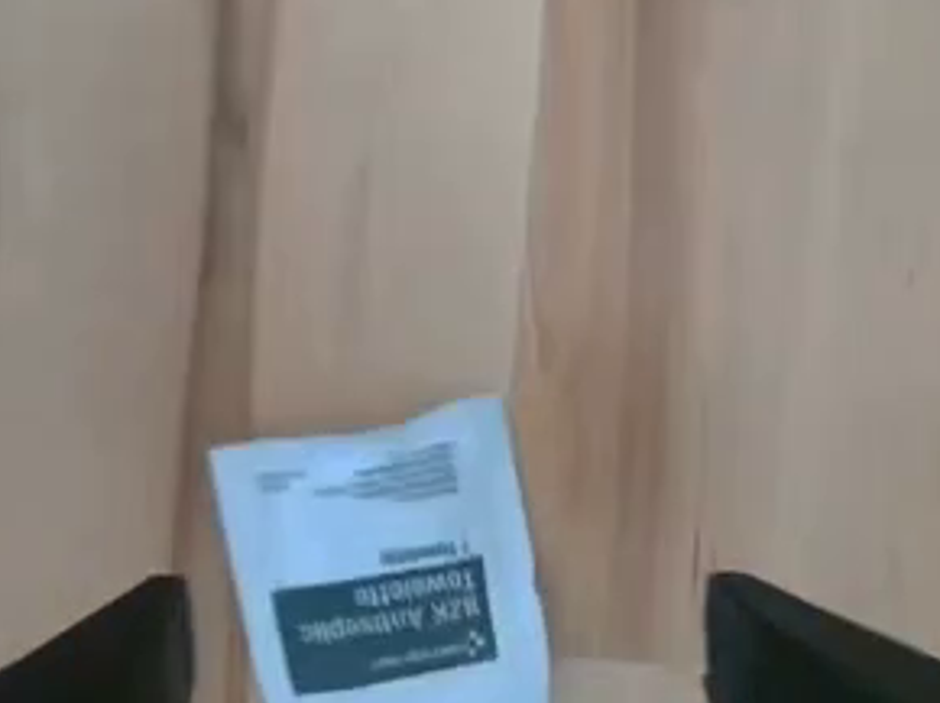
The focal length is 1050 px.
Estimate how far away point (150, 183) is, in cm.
17.3
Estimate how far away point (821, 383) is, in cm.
17.5
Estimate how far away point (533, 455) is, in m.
0.179
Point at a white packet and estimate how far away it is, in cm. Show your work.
Position in the image: (377, 539)
Endpoints: (241, 609), (531, 553)
Size in the image = √((531 − 241)² + (609 − 553)²) = 295 px
Real size ≈ 5.1 cm
Distance from the camera = focal length × real size ÷ size in the image = 1050 × 5.1 ÷ 295 = 18.2 cm
